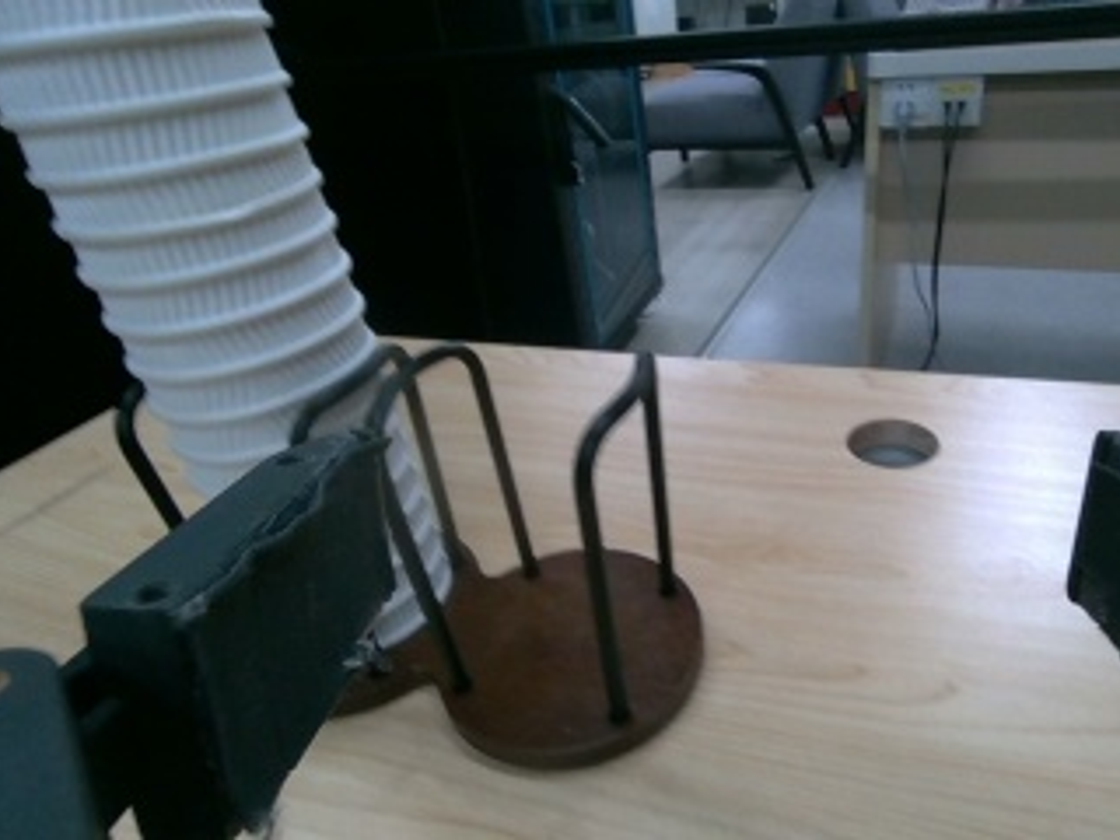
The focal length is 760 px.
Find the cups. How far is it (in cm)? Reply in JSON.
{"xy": [190, 225], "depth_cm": 21.8}
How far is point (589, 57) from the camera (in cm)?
111.3
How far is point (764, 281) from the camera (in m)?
2.377
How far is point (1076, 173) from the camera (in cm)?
133.3
